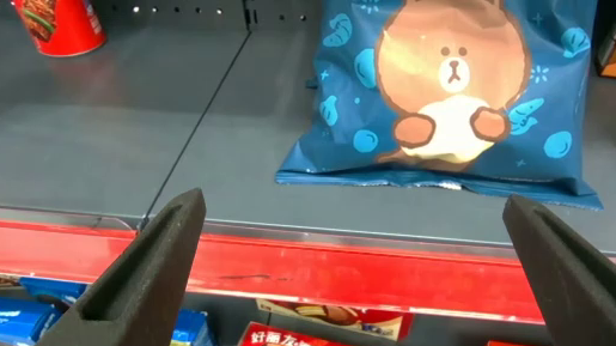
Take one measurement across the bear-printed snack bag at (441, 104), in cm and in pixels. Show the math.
Physical size ≈ 14.7 cm
Opposite edges: (316, 104), (584, 104)
Size in the image = 584 − 316 = 268 px
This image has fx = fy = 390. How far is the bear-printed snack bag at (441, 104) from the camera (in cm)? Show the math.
Depth = focal length × physical size ÷ size in the image = 390 × 14.7 ÷ 268 = 21.4 cm
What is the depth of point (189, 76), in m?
0.34
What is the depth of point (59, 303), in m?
0.52
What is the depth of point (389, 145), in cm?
22.1
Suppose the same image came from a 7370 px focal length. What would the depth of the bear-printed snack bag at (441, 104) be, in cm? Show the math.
Depth = focal length × physical size ÷ size in the image = 7370 × 14.7 ÷ 268 = 404.2 cm
